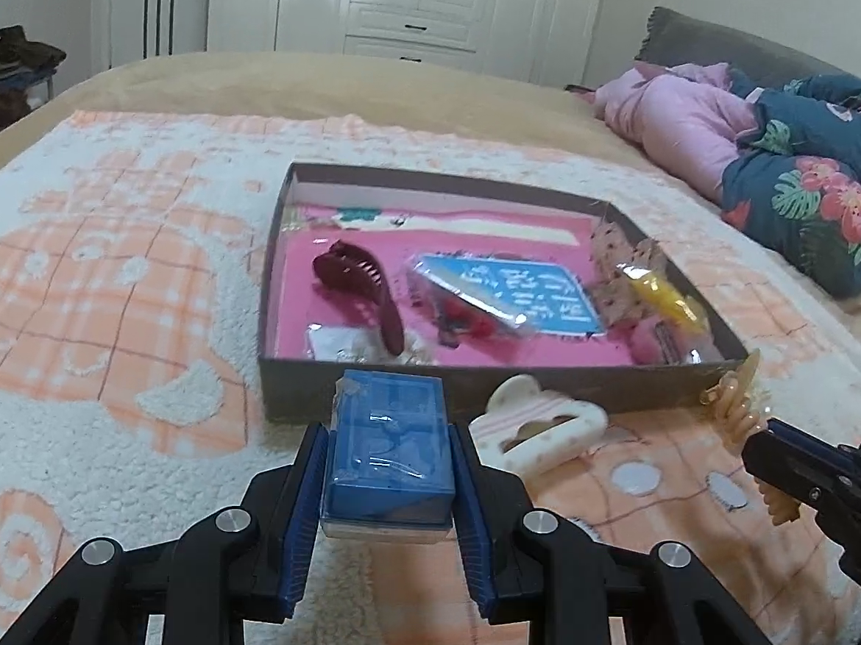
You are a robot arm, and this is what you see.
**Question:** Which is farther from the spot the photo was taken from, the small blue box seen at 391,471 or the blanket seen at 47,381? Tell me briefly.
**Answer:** The blanket is the more distant one.

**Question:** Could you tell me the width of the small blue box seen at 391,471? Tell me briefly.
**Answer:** My estimate is 0.029 metres.

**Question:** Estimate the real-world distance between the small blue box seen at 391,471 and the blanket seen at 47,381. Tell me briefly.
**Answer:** About 0.192 metres apart.

